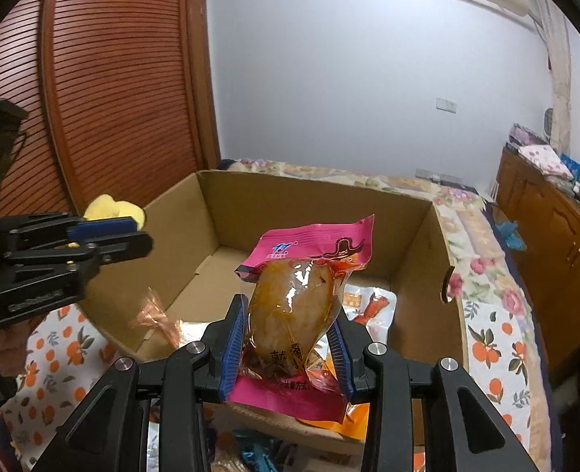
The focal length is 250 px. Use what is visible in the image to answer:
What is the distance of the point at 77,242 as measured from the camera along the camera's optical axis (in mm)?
133

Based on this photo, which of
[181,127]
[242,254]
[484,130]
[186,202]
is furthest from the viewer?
[484,130]

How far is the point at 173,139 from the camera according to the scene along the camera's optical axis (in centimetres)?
99.5

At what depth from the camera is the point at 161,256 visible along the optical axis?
272 millimetres

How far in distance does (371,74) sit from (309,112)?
0.599 meters

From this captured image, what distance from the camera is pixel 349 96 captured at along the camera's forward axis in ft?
5.430

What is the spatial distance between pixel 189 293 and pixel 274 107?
6.399 feet

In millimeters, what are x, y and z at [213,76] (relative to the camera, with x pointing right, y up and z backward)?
(-686, 1446, -1817)

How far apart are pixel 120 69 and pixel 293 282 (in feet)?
3.346

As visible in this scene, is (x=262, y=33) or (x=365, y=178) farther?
(x=262, y=33)

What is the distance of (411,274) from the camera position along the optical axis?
9.69 inches

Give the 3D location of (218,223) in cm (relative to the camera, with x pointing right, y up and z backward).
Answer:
(-10.6, 1.8, -35.9)

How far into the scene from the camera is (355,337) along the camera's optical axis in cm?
8.5

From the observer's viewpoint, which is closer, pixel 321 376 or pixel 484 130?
pixel 321 376

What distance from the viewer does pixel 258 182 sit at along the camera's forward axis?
0.301m

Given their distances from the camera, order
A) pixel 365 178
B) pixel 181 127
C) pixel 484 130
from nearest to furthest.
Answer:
pixel 181 127 → pixel 365 178 → pixel 484 130

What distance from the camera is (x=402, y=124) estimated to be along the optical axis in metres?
1.652

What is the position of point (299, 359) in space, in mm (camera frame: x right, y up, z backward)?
(4, -50, -91)

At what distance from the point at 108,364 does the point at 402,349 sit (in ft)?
1.066

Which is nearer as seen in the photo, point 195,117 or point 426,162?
point 195,117

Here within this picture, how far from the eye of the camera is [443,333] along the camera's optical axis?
0.441ft

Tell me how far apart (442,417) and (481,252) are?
0.987 metres

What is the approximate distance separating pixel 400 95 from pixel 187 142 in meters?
1.536
